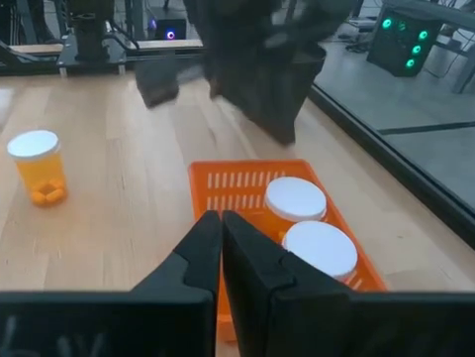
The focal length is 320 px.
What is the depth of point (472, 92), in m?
2.716
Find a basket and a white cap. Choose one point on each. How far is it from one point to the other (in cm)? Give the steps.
Basket: pixel (229, 182), depth ≈ 30.9 cm
White cap: pixel (295, 198), depth ≈ 25.0 cm
Difference in the image plane ≈ 4.6 cm
Depth difference = 30.9 - 25.0 = 5.9 cm
Total distance = √(difference in the image plane² + depth difference²) = √(4.6² + 5.9²) = 7.5 cm
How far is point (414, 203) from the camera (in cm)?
34.1
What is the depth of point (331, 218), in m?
0.252
